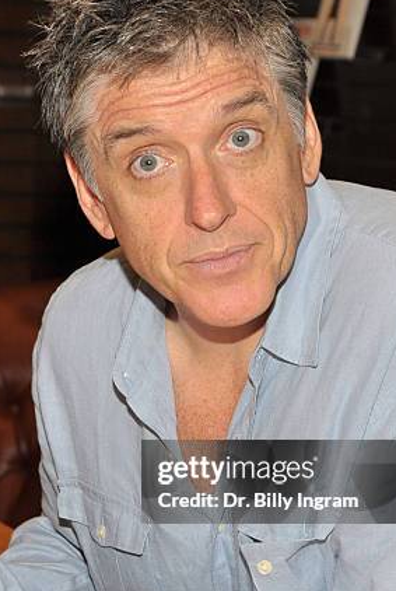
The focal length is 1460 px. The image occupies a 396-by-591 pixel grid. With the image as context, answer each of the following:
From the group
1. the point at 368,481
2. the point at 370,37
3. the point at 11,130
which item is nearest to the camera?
the point at 368,481

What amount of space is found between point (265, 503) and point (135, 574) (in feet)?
0.84

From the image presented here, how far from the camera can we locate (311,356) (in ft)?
6.10

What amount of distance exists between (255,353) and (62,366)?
396 millimetres

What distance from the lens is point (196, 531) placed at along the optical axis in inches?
75.9

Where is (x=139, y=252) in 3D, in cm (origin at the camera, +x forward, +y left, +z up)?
(192, 8, 6)

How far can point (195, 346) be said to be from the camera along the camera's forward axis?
6.90 feet

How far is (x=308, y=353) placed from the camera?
186 cm

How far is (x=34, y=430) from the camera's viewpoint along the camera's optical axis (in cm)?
361

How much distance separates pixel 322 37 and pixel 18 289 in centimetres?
100

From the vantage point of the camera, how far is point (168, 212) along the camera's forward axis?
1.86 m

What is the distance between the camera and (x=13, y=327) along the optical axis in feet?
12.0

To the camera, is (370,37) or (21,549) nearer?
(21,549)

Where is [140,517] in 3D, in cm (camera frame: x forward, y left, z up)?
(199, 8, -30)

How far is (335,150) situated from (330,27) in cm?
33

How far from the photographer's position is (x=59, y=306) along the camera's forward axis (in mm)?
2252

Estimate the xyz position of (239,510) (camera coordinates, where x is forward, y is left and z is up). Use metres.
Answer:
(1.90, -0.06, -0.28)

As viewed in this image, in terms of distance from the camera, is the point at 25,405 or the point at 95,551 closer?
the point at 95,551

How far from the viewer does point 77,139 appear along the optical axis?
6.39ft

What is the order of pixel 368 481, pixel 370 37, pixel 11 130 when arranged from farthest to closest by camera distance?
pixel 11 130
pixel 370 37
pixel 368 481

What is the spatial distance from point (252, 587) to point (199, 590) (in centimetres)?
10

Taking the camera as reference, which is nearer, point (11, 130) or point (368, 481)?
point (368, 481)

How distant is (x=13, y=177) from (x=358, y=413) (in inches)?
119
